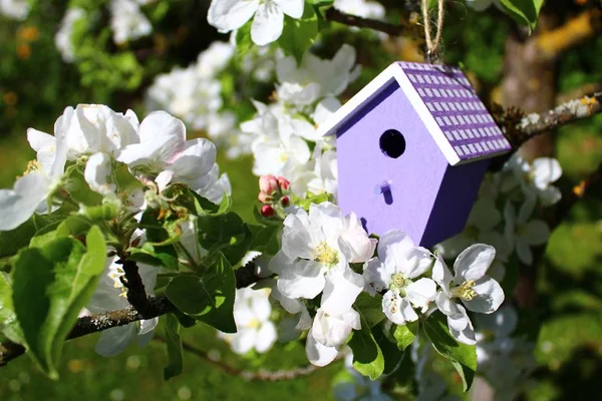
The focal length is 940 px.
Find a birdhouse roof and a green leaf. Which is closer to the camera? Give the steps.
Birdhouse roof: at (434, 110), depth ≈ 46.2 cm
Green leaf: at (55, 293), depth ≈ 37.1 cm
Compare the depths: 37.1 < 46.2
Closer: green leaf
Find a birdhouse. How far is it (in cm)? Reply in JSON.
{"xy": [414, 150], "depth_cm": 47.4}
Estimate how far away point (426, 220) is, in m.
0.476
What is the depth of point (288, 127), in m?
0.535
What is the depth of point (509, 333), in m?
0.622
